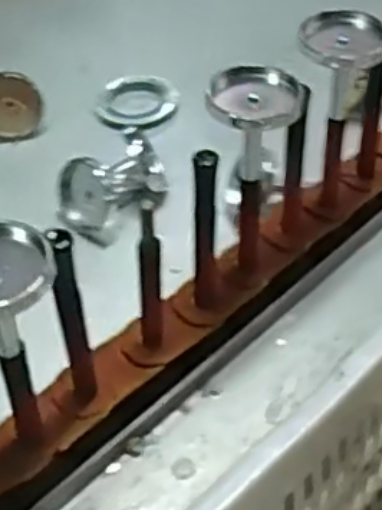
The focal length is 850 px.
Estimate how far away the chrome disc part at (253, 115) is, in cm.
59.6
